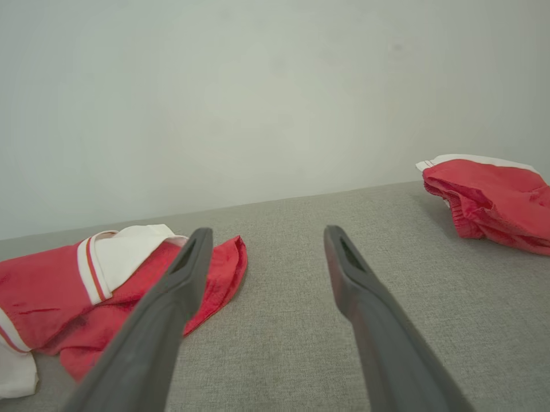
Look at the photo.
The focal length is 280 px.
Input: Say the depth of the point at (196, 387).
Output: 187 mm
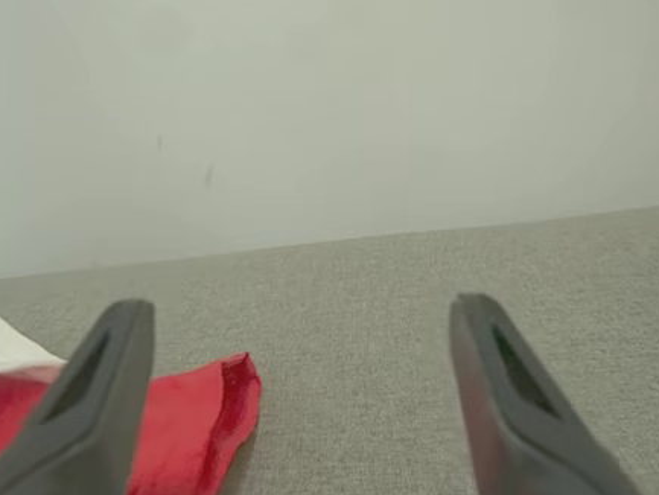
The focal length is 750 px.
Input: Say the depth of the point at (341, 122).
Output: 593 mm
